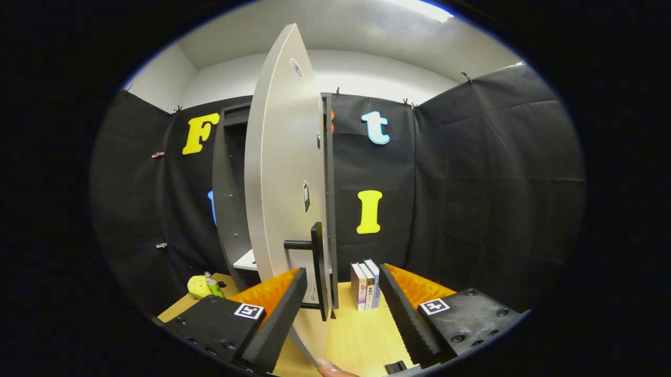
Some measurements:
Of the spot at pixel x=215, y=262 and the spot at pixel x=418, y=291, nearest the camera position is the spot at pixel x=418, y=291.
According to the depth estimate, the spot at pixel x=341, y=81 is 1.011m from the camera.
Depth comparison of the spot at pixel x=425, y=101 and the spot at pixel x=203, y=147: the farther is the spot at pixel x=425, y=101.
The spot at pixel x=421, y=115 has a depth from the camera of 1.031m.
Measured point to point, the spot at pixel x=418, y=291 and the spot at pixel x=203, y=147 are 1.180m apart.
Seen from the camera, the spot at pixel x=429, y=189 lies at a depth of 1.025m.
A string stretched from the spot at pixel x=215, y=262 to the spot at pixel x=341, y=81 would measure 1.669m.
